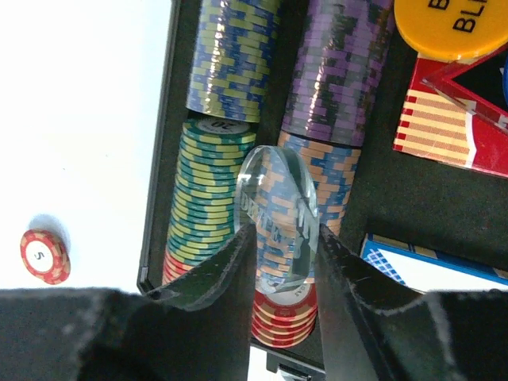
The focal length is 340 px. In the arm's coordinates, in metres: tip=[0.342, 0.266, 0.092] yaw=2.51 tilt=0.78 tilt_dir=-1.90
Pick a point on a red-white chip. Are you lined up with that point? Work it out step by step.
Red-white chip: pixel (46, 261)
Going straight down, the gripper lands at: (284, 231)
Error right in the picture: about -0.220 m
Error up in the picture: about -0.059 m
Picture right, in the arm's axes = (cos(yaw), sin(yaw)) = (cos(2.51), sin(2.51)) = (-0.807, 0.590)
Picture up, in the arm's axes = (-sin(yaw), cos(yaw)) = (-0.590, -0.807)
Move = error right * picture right + error up * picture up = -0.220 * (-0.807, 0.590) + (-0.059) * (-0.590, -0.807) = (0.212, -0.082) m
Target = tip + move = (0.342, 0.266) + (0.212, -0.082) = (0.554, 0.184) m
Length of the move = sqrt(0.212^2 + (-0.082)^2) = 0.227 m
Lined up (within 0.02 m)? 0.227 >= 0.02, so no
